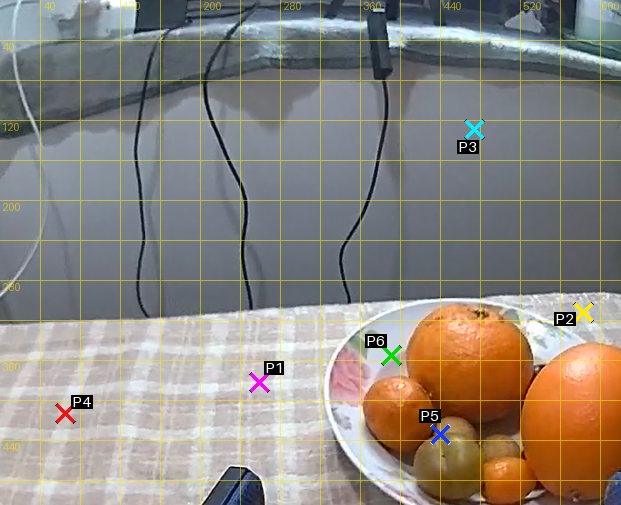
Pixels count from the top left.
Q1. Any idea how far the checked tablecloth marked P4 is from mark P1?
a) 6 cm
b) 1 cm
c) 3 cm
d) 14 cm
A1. d

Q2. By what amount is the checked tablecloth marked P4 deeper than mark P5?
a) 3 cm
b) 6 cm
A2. b

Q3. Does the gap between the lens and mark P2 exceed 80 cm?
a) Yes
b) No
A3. b

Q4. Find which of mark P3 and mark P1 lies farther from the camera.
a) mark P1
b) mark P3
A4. b

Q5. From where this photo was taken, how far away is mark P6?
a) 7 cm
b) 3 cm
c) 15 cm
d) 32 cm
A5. d

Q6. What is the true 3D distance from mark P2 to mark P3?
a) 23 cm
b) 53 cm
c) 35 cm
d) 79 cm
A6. a

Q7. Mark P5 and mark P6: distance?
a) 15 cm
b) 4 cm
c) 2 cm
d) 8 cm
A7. d

